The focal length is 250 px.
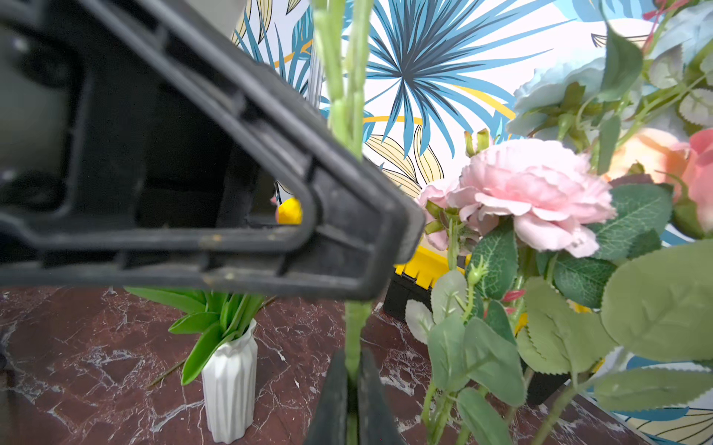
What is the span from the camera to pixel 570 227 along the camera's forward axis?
121 millimetres

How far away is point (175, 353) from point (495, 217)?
50.7cm

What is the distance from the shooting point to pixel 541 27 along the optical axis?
0.468 metres

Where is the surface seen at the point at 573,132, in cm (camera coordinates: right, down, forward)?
(15.2, -5.5, 17.0)

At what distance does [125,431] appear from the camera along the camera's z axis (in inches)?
12.71

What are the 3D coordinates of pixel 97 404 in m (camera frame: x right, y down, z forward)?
(-0.343, 0.235, 0.339)

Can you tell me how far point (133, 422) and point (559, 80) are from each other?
570 mm

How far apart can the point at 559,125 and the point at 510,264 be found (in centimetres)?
10.7

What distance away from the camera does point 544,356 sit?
0.150m

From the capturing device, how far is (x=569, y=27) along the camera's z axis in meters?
0.445

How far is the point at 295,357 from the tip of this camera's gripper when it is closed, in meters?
0.411

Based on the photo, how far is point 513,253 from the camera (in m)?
0.139

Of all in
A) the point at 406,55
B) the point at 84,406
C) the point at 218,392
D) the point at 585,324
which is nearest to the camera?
the point at 585,324

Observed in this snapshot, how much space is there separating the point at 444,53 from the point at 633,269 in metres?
0.595

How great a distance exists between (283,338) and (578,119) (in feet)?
1.639

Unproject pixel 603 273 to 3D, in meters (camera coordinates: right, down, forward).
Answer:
(0.141, 0.029, 0.140)

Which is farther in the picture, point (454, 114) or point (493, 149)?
point (454, 114)

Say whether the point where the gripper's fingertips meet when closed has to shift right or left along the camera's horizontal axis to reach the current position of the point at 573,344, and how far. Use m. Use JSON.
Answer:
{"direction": "right", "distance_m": 0.126}

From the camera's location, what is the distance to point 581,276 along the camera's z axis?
0.144 m

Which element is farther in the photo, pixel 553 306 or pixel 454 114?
pixel 454 114

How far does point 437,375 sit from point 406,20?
71.9cm

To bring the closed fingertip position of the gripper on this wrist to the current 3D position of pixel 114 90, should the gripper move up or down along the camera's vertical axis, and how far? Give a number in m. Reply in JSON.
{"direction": "up", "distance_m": 0.075}

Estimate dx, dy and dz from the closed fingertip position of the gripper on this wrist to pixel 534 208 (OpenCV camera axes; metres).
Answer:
(0.093, -0.056, 0.032)

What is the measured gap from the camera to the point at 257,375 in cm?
41.3

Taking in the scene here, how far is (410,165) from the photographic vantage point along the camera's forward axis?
0.688 metres

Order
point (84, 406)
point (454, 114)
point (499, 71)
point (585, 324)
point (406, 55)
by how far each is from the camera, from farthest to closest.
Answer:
point (406, 55)
point (454, 114)
point (499, 71)
point (84, 406)
point (585, 324)

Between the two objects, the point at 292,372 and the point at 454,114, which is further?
the point at 454,114
